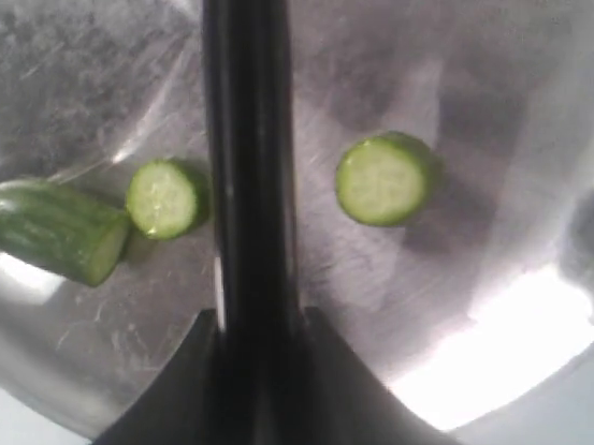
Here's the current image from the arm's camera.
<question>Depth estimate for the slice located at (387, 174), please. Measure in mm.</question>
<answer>Roughly 125 millimeters from the viewpoint.</answer>
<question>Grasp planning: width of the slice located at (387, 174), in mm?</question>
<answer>Looks like 22 millimeters.</answer>
